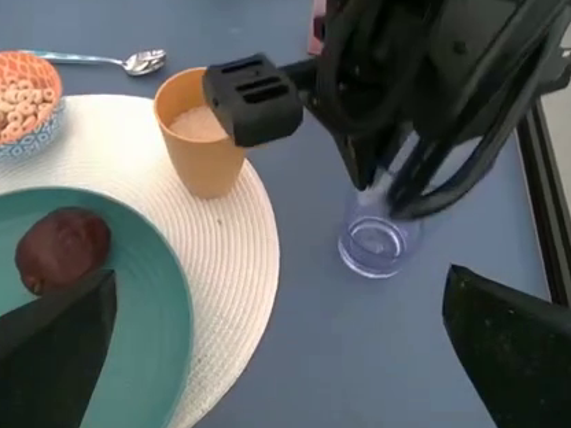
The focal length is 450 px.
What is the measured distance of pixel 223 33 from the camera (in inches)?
21.38

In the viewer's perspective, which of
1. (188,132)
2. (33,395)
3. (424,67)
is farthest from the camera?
(188,132)

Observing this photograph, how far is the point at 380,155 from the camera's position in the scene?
10.88 inches

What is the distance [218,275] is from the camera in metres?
0.378

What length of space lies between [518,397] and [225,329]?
28.7 centimetres

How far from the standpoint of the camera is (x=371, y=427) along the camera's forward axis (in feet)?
1.095

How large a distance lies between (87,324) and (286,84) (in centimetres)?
15.0

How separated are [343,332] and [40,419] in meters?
0.317

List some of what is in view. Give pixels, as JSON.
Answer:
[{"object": "clear glass", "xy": [376, 242]}]

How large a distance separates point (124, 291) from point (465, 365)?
30.7 centimetres

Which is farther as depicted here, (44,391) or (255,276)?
(255,276)

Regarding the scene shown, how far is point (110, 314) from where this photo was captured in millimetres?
99

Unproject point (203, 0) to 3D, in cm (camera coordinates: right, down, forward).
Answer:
(-10.7, -27.9, 57.3)

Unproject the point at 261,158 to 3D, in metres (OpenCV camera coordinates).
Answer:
(-0.025, -0.056, 0.451)

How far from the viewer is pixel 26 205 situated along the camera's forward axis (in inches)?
14.20

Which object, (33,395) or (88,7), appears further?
(88,7)

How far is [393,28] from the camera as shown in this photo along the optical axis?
0.666 ft

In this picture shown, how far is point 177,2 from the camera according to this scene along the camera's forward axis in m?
0.568
